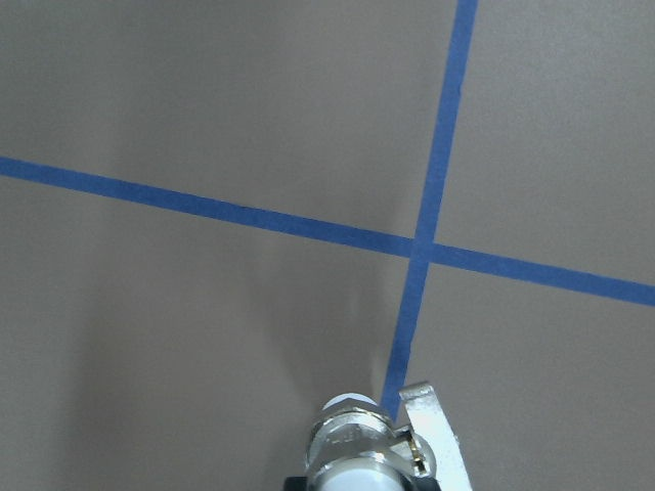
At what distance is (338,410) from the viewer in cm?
19.9

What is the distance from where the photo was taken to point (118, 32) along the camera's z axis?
25.3 cm

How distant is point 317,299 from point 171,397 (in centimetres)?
9.4

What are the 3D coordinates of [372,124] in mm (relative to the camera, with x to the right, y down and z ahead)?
(23, -63, 243)

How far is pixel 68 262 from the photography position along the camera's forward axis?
0.840ft

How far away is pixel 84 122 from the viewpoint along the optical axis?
254 millimetres

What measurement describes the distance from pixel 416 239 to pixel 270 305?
8.2 centimetres

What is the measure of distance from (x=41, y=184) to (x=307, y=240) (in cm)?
14.8

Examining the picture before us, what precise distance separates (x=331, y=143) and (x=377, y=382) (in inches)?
4.92

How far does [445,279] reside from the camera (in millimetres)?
241

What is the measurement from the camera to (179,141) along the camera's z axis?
0.251m

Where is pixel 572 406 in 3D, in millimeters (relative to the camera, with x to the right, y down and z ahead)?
(123, 80, 237)

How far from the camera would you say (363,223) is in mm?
244

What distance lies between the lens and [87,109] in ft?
0.834

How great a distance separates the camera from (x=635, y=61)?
0.233m

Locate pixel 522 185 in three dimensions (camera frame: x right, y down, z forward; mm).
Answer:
(98, -31, 238)

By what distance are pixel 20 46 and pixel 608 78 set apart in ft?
1.009

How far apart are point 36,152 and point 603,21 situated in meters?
0.301
